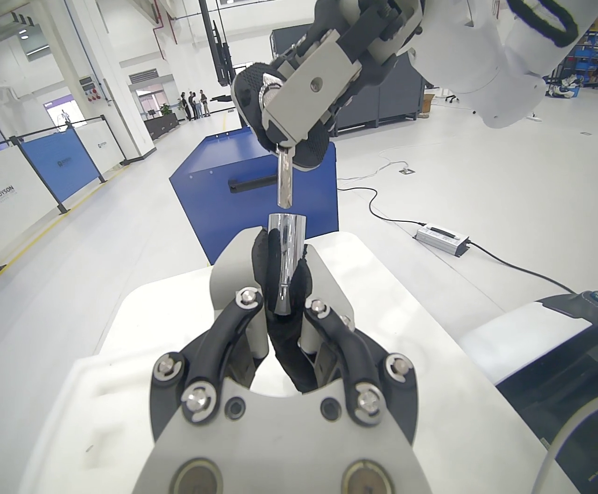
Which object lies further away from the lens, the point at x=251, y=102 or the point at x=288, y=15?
point at x=288, y=15
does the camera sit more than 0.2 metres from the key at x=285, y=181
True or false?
False.
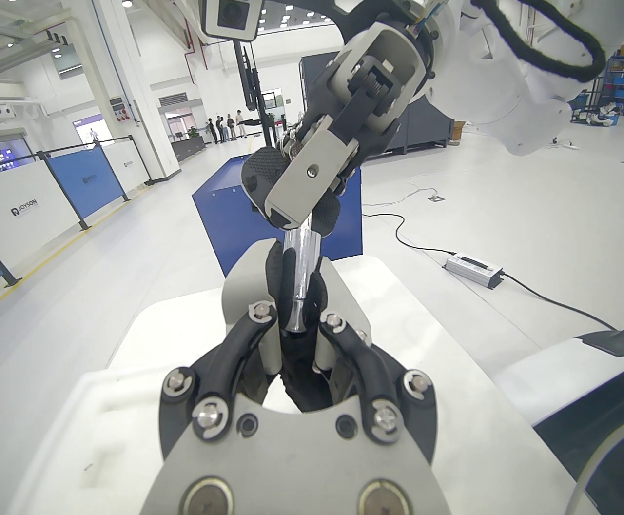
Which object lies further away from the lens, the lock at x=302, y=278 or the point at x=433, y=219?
point at x=433, y=219
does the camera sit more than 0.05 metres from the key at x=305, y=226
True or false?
True.
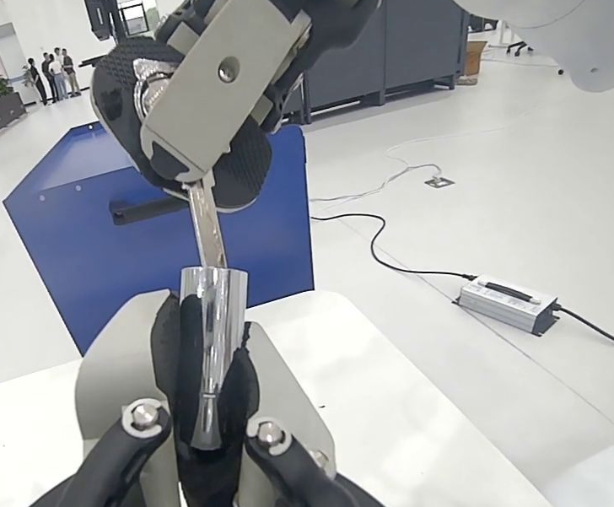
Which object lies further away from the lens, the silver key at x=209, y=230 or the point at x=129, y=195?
point at x=129, y=195
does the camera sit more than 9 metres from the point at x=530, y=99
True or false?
False.
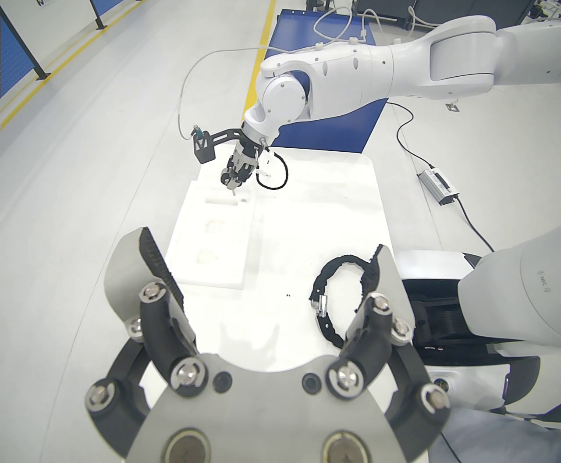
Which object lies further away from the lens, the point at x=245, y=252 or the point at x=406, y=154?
point at x=406, y=154
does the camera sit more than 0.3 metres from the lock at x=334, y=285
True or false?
True.
